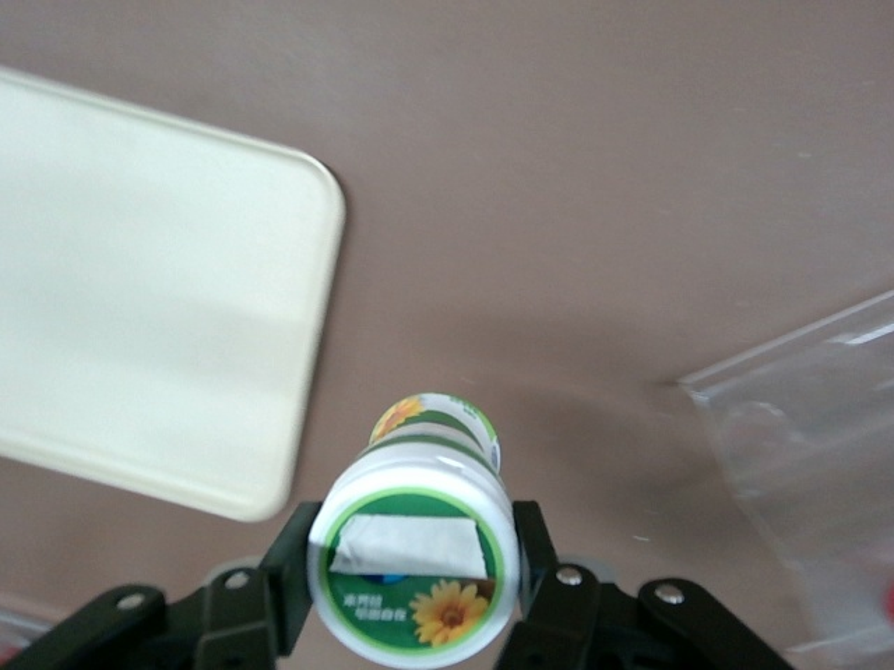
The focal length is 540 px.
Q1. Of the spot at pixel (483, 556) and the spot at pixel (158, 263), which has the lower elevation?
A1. It's the spot at pixel (158, 263).

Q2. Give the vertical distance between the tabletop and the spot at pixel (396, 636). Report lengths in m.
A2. It's 0.244 m up.

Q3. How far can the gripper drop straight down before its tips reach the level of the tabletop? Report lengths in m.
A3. The tips are 0.218 m up.

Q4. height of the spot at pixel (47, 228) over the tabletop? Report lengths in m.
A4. It's 0.000 m up.

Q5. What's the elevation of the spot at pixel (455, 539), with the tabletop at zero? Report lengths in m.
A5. Its height is 0.240 m.

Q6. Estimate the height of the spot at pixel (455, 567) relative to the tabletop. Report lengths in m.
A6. Its height is 0.241 m.

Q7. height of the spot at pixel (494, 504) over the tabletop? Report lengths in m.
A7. Its height is 0.237 m.

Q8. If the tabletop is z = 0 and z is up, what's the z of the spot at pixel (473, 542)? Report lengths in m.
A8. It's 0.240 m up.

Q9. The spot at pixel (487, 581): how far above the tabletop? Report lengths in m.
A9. It's 0.241 m up.

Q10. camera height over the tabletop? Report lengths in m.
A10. It's 0.356 m up.

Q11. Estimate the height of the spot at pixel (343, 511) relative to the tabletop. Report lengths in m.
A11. It's 0.240 m up.

